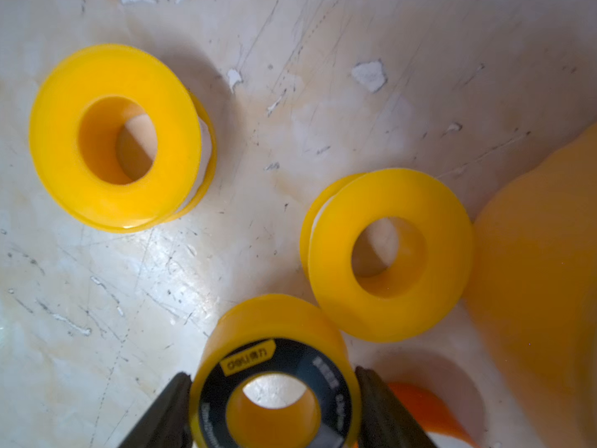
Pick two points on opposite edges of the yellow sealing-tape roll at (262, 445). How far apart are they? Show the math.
Physical size ≈ 5.1 cm
Edge pixels: (191, 388), (359, 390)
Size in the image = √((359 - 191)² + (390 - 388)²) = 168 px
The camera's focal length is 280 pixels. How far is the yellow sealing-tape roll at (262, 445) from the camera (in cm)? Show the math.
Depth = focal length · physical size / size in the image = 280 · 5.1 / 168 = 8.5 cm
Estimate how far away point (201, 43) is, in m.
0.11
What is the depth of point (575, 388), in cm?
6.5
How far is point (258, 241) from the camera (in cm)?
12.4
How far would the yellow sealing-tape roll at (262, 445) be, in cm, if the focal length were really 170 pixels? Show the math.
Depth = focal length · physical size / size in the image = 170 · 5.1 / 168 = 5.2 cm
